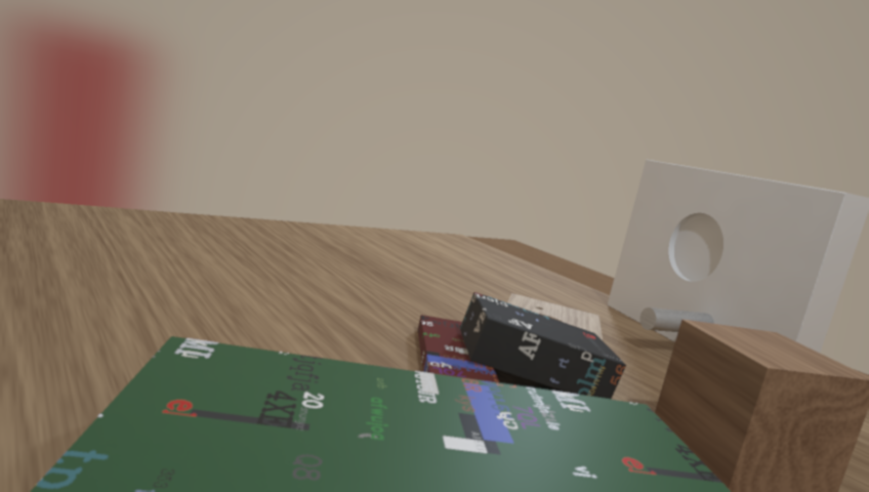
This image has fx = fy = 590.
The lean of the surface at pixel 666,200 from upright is 0 deg.
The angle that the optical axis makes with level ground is 11 deg.
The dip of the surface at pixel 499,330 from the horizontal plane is 90 deg.
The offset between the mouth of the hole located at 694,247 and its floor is 0.5cm.
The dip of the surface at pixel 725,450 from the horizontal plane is 90 deg.
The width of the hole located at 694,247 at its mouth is 5.0cm.
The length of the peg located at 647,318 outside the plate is 5.1cm.
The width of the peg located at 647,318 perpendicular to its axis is 1.5cm.
